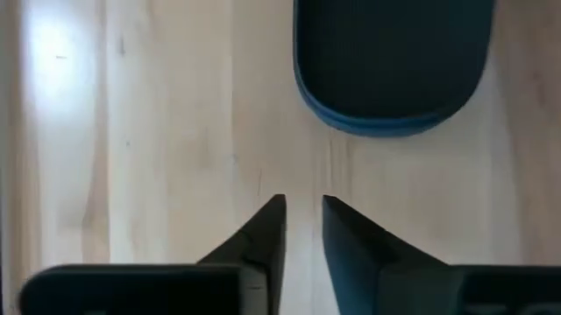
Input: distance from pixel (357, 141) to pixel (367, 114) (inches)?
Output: 0.7 inches.
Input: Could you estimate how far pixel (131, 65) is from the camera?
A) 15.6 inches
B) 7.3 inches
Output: B
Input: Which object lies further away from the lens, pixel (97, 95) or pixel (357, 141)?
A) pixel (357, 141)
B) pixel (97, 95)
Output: B
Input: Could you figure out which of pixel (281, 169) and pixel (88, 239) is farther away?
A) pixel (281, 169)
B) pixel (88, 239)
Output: B
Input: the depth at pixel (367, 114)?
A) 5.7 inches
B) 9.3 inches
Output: A
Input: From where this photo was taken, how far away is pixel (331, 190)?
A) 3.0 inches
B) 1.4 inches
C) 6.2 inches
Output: C
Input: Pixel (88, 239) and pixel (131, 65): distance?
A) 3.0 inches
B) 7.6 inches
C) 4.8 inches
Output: C
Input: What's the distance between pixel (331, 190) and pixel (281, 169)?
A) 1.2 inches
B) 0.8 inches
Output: A
